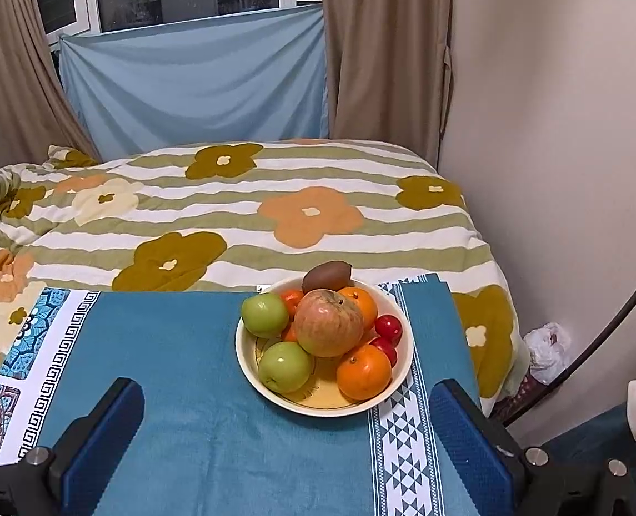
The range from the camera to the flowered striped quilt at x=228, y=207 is 95.5 cm.
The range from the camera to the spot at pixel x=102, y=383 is 33.6 cm.
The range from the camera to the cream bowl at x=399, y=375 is 33.5 cm.
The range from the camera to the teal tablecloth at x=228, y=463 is 28.1 cm.
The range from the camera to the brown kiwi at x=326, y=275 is 40.4 cm.
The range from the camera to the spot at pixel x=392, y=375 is 34.9 cm.
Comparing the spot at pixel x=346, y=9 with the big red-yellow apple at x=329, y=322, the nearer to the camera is the big red-yellow apple at x=329, y=322.
